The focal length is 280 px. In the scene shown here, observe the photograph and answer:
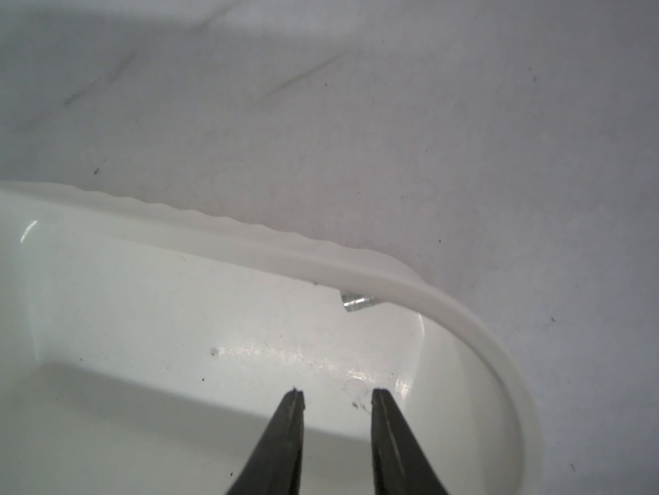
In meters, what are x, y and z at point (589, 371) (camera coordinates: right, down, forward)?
(0.121, 0.053, 0.124)

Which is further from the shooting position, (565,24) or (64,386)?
(64,386)

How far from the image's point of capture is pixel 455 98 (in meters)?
0.108

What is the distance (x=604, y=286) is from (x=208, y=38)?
195mm

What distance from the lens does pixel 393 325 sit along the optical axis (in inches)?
5.15

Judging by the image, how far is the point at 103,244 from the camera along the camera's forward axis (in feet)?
0.480

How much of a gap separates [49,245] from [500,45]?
9.10 inches

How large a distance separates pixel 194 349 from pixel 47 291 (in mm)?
90

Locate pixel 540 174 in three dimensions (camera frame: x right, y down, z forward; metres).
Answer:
(0.085, -0.028, 0.109)

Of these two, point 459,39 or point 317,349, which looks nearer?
point 459,39

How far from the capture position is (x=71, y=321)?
162 millimetres

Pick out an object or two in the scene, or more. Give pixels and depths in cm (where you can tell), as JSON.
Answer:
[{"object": "box", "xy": [252, 239]}, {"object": "small socket", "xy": [356, 303], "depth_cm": 13.1}]

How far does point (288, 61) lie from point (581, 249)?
0.142 m

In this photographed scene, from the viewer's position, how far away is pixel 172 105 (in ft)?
0.413

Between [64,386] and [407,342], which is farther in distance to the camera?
[64,386]

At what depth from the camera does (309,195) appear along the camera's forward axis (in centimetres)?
12.3

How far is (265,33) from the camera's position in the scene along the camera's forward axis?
11.4 cm

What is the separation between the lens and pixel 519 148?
0.355 feet
